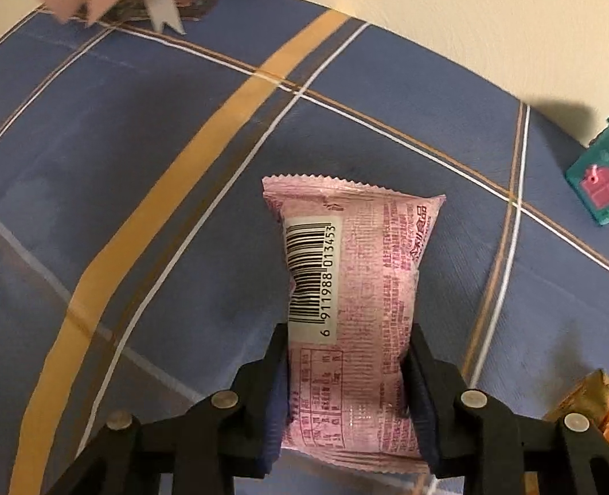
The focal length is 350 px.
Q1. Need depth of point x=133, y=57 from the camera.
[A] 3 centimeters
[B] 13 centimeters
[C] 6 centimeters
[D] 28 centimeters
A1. D

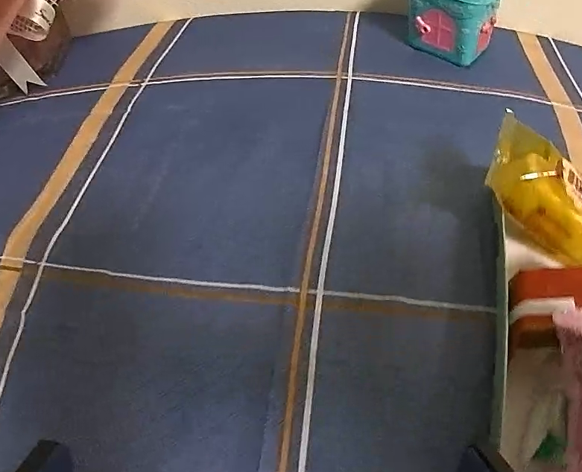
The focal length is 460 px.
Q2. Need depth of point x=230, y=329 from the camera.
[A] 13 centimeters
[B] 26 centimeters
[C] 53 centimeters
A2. B

